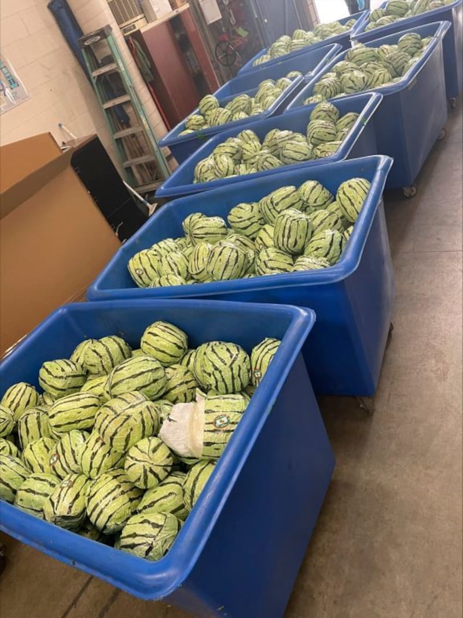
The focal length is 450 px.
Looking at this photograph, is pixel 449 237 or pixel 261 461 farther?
pixel 449 237

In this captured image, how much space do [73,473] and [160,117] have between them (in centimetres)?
491

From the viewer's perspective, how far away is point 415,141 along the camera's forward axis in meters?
2.81

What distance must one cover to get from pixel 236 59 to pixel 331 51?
284 centimetres

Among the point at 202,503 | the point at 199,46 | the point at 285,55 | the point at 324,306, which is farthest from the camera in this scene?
the point at 199,46

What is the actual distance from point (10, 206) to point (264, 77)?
2.38 m

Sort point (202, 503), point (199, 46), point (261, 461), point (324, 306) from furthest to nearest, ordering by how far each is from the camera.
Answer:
point (199, 46), point (324, 306), point (261, 461), point (202, 503)

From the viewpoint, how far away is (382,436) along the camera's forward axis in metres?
1.77

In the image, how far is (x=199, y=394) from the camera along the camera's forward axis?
1398 mm

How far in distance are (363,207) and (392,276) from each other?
54 centimetres

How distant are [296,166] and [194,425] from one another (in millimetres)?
1372

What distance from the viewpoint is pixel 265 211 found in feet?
6.45

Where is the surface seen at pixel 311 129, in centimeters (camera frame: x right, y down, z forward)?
(42, -94, 238)

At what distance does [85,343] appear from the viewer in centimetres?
174

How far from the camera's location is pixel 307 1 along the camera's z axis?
6.11m

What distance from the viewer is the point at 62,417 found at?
1.40 metres

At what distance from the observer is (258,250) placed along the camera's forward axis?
6.23ft

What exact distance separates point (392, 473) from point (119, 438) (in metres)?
1.00

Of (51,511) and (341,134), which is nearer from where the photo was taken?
(51,511)

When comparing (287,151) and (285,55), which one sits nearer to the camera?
(287,151)

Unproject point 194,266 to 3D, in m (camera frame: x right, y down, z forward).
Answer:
(-0.15, -0.17, 1.84)

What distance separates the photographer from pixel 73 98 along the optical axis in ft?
15.7

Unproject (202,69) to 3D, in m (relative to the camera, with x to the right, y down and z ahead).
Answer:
(-0.36, -2.93, 5.53)
